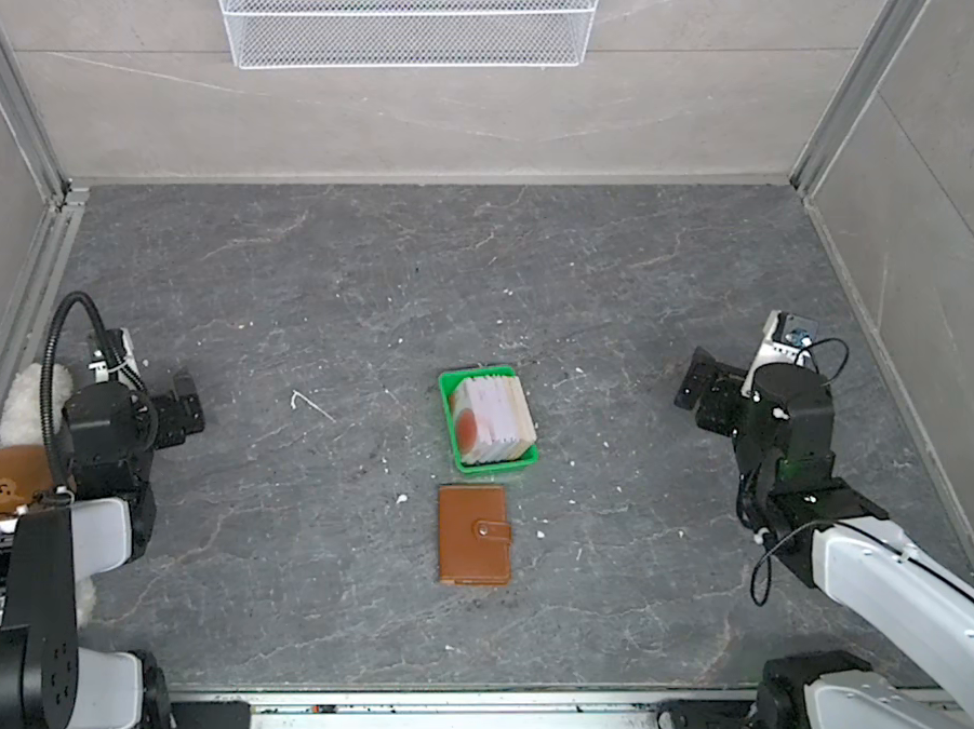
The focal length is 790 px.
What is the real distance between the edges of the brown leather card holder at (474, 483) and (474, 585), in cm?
11.0
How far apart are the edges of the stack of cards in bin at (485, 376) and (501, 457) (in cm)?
9.7
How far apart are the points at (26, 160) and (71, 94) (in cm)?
13.7
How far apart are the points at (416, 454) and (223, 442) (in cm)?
23.4
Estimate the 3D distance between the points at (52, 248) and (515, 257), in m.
0.695
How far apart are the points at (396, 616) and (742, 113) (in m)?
0.854
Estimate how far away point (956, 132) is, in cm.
96.2
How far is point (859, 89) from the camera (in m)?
1.111
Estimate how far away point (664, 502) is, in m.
0.908
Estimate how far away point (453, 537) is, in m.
0.874
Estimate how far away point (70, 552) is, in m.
0.489
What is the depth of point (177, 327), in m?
1.069
